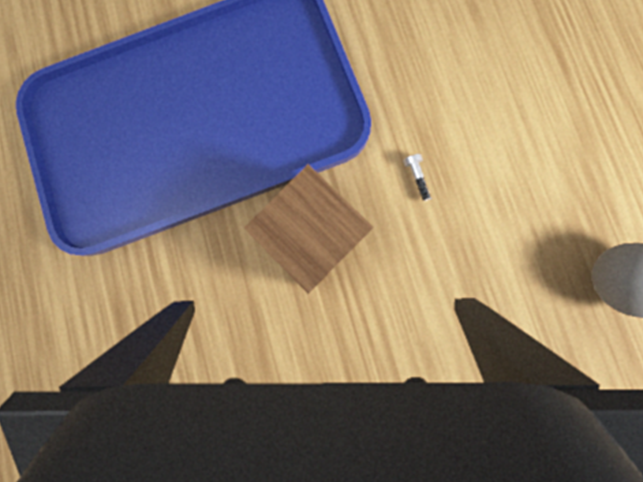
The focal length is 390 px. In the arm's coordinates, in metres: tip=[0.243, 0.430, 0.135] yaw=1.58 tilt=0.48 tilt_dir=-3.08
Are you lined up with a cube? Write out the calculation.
Cube: at (309, 228)
Where the gripper would land: (328, 283)
Gap right in the picture ~ -0.008 m
Gap up in the picture ~ 0.030 m
Picture right, in the arm's axes = (cos(yaw), sin(yaw)) = (cos(1.58), sin(1.58)) = (-0.009, 1.000)
Picture up, in the arm's axes = (-sin(yaw), cos(yaw)) = (-1.000, -0.009)
Move = gap right * picture right + gap up * picture up = -0.008 * (-0.009, 1.000) + 0.030 * (-1.000, -0.009) = (-0.030, -0.008) m
Target = tip + move = (0.243, 0.430) + (-0.030, -0.008) = (0.213, 0.422) m
Length of the move = sqrt((-0.030)**2 + (-0.008)**2) = 0.031 m
Lined up (within 0.02 m)? 0.031 >= 0.02, so no
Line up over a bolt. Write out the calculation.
Bolt: at (418, 175)
Where the gripper would land: (328, 283)
Gap right in the picture ~ 0.057 m
Gap up in the picture ~ 0.064 m
Picture right, in the arm's axes = (cos(yaw), sin(yaw)) = (cos(1.58), sin(1.58)) = (-0.009, 1.000)
Picture up, in the arm's axes = (-sin(yaw), cos(yaw)) = (-1.000, -0.009)
Move = gap right * picture right + gap up * picture up = 0.057 * (-0.009, 1.000) + 0.064 * (-1.000, -0.009) = (-0.065, 0.056) m
Target = tip + move = (0.243, 0.430) + (-0.065, 0.056) = (0.178, 0.486) m
Length of the move = sqrt((-0.065)**2 + 0.056**2) = 0.086 m
Lined up already (within 0.02 m)? 0.086 >= 0.02, so no
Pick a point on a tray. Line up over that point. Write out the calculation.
Tray: at (190, 116)
Where the gripper would land: (328, 283)
Gap right in the picture ~ -0.087 m
Gap up in the picture ~ 0.109 m
Picture right, in the arm's axes = (cos(yaw), sin(yaw)) = (cos(1.58), sin(1.58)) = (-0.009, 1.000)
Picture up, in the arm's axes = (-sin(yaw), cos(yaw)) = (-1.000, -0.009)
Move = gap right * picture right + gap up * picture up = -0.087 * (-0.009, 1.000) + 0.109 * (-1.000, -0.009) = (-0.108, -0.088) m
Target = tip + move = (0.243, 0.430) + (-0.108, -0.088) = (0.135, 0.342) m
Length of the move = sqrt((-0.108)**2 + (-0.088)**2) = 0.139 m
Lined up already (within 0.02 m)? 0.139 >= 0.02, so no
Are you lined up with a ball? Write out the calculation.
Ball: at (639, 280)
Where the gripper would land: (328, 283)
Gap right in the picture ~ 0.156 m
Gap up in the picture ~ 0.003 m
Picture right, in the arm's axes = (cos(yaw), sin(yaw)) = (cos(1.58), sin(1.58)) = (-0.009, 1.000)
Picture up, in the arm's axes = (-sin(yaw), cos(yaw)) = (-1.000, -0.009)
Move = gap right * picture right + gap up * picture up = 0.156 * (-0.009, 1.000) + 0.003 * (-1.000, -0.009) = (-0.004, 0.156) m
Target = tip + move = (0.243, 0.430) + (-0.004, 0.156) = (0.239, 0.586) m
Length of the move = sqrt((-0.004)**2 + 0.156**2) = 0.156 m
Lined up (within 0.02 m)? 0.156 >= 0.02, so no
